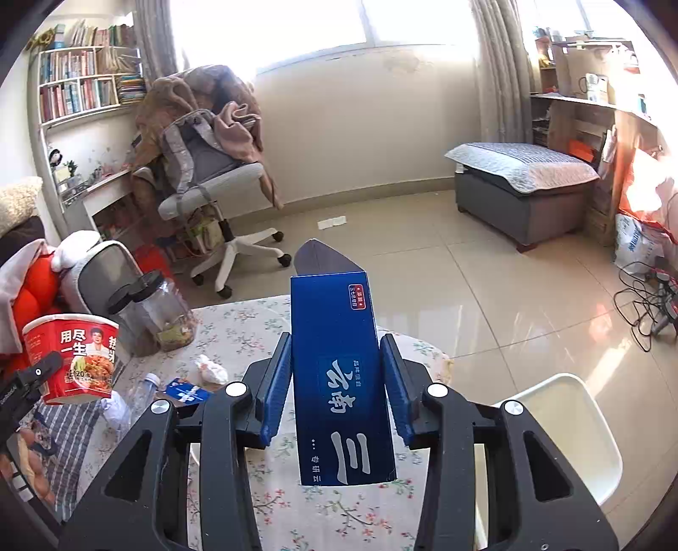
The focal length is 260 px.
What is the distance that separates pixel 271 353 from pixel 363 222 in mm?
1137

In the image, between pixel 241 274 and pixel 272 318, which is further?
pixel 241 274

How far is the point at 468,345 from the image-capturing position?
644 mm

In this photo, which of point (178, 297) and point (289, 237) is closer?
point (178, 297)

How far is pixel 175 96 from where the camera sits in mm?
820

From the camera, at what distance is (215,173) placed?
93.6cm

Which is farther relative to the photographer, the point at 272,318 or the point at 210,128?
the point at 210,128

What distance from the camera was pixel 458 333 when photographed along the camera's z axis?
68.9cm

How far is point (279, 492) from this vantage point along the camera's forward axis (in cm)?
22.7

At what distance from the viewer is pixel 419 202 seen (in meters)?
1.521

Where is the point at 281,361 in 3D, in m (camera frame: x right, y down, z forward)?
(-0.021, 0.031, 0.091)

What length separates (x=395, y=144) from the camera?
5.020 feet

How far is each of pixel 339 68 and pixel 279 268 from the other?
1296 millimetres

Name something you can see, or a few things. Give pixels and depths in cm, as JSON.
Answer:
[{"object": "grey ottoman", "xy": [521, 191], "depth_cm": 72.7}, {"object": "office chair", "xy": [212, 191], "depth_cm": 86.8}, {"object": "tall blue carton", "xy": [339, 382], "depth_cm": 9.6}]

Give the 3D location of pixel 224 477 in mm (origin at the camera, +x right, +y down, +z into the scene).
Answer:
(-25, 44, 40)

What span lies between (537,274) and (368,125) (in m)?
1.307

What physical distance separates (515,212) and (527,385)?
697 mm

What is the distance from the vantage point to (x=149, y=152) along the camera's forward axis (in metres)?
0.853
